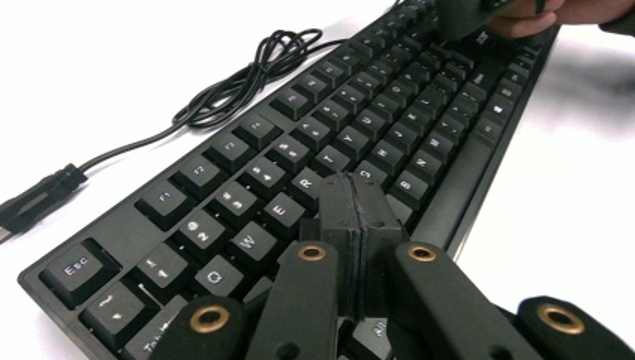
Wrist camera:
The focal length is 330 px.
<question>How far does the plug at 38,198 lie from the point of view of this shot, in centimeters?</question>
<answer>13.7cm from the camera.</answer>
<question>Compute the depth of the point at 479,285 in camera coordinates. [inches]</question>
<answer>Around 6.1in.</answer>
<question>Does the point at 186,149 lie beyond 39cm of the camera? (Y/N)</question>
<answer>N</answer>
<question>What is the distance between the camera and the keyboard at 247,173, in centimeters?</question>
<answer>I'd say 14.9cm.</answer>
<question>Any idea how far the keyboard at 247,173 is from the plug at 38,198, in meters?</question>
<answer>Estimated: 0.088m.</answer>
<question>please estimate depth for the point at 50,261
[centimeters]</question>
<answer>Roughly 11.5cm.</answer>
